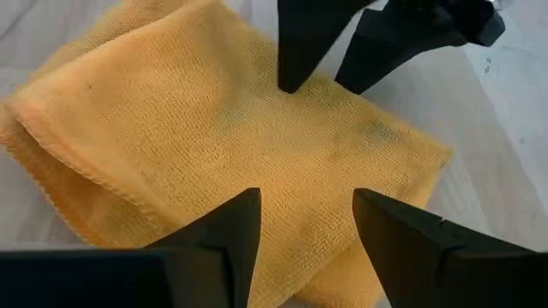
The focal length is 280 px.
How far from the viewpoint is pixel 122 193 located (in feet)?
0.397

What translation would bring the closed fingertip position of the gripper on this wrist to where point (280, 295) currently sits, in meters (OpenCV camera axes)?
(-0.008, 0.044, 0.013)

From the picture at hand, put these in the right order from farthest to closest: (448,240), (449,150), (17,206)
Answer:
(449,150), (17,206), (448,240)

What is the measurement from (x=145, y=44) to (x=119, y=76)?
0.024 m

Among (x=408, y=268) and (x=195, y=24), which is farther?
(x=195, y=24)

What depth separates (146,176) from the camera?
13.6cm

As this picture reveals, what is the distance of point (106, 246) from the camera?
12.7 cm

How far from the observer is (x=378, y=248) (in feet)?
0.275

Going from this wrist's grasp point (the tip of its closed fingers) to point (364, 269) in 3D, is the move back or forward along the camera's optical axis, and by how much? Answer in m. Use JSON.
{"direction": "forward", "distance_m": 0.028}

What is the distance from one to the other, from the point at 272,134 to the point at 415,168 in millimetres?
90

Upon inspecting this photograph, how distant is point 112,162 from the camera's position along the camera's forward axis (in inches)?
5.05

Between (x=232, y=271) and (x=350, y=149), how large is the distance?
0.393 ft

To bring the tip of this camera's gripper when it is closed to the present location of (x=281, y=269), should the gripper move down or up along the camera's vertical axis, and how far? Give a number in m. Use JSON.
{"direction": "down", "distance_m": 0.035}

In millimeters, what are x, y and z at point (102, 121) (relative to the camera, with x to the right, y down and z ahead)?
(-85, -16, 136)

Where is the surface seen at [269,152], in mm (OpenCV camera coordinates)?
(-3, -1, 159)

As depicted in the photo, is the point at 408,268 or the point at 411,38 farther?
the point at 411,38

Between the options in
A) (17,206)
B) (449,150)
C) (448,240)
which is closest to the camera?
(448,240)

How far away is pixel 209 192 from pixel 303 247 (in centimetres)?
5.4

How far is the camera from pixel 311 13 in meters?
0.128

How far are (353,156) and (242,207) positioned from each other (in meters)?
0.104

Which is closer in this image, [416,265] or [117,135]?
[416,265]

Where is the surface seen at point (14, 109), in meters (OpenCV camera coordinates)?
(-0.109, -0.019, 0.116)

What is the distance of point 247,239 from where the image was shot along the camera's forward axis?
0.281 feet

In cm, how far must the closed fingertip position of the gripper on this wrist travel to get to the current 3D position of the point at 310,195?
4.0

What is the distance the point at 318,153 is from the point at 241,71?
0.071 m

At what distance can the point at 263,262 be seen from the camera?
12.8cm

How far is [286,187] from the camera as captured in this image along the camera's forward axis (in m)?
0.149
